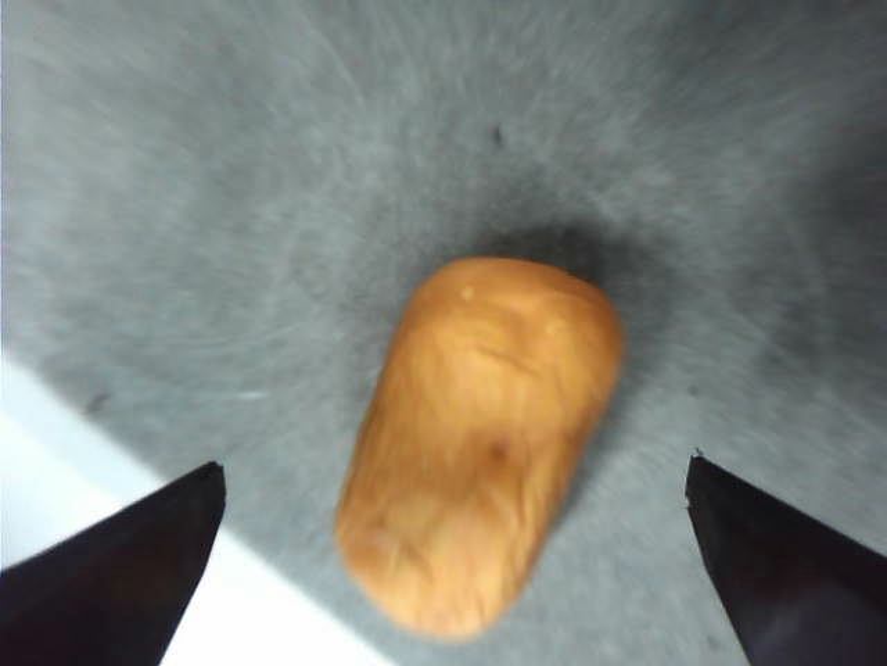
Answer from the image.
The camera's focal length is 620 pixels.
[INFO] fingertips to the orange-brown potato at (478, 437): 1.4 cm
